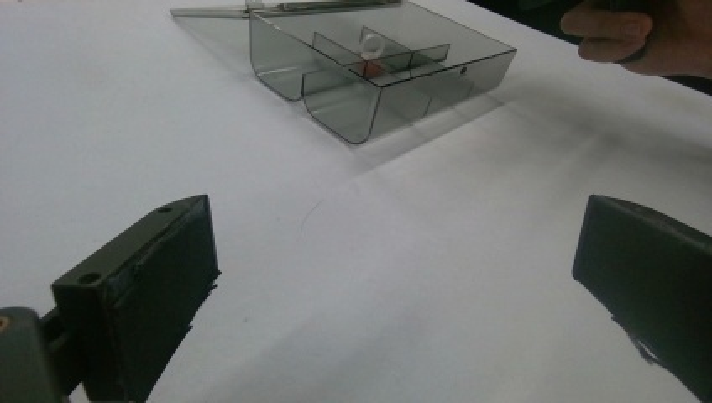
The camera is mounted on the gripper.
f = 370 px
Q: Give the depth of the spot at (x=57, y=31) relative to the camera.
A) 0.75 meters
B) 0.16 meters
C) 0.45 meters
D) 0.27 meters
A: D) 0.27 meters
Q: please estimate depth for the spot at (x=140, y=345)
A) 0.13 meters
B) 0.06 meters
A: B) 0.06 meters
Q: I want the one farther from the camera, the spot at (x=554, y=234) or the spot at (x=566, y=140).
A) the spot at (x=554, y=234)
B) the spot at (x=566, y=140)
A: B) the spot at (x=566, y=140)
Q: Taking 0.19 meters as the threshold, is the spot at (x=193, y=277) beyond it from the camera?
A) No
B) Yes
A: A) No
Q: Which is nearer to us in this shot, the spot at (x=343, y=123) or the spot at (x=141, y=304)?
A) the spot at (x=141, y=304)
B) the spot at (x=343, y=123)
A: A) the spot at (x=141, y=304)
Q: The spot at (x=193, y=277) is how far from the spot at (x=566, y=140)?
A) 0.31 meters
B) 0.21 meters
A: A) 0.31 meters
